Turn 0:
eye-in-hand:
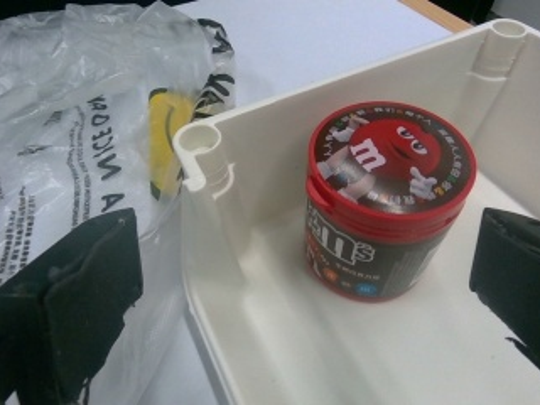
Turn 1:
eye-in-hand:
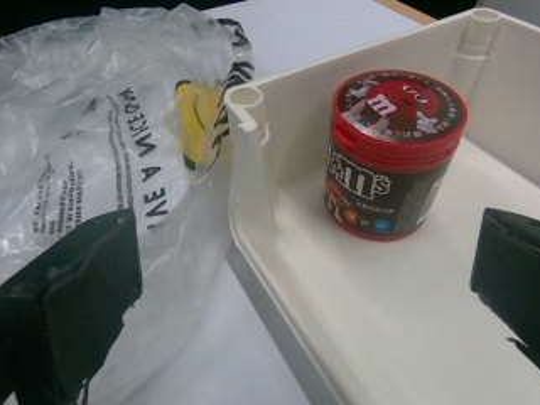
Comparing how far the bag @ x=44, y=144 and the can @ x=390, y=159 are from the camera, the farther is the bag.
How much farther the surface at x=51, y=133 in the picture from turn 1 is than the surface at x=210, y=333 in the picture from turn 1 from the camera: 0.081 m.
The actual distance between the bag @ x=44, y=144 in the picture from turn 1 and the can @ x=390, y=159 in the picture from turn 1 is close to 0.226 m.
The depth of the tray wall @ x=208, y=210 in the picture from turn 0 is 0.136 m.
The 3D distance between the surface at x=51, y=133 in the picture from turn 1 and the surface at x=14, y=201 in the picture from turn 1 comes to 0.056 m.
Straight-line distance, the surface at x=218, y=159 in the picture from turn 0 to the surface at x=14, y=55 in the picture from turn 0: 0.262 m.
